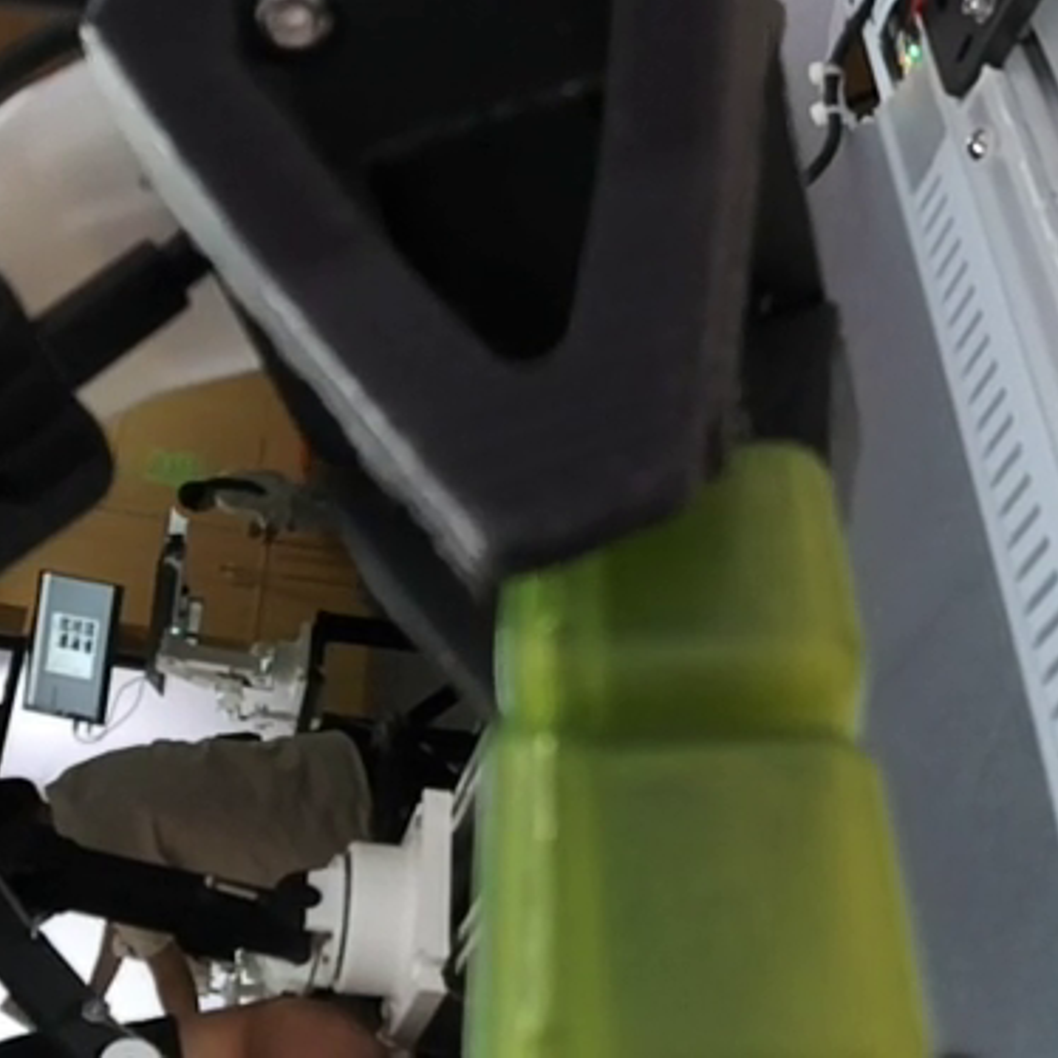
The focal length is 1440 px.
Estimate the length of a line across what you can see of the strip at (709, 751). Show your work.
Physical span ~ 2.3 cm
Endpoints: (493, 751), (864, 751)
Span in pixels = 864 - 493 = 371 px
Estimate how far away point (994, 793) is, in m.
0.38
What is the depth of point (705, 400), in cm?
9.7
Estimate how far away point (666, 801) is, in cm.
8.0
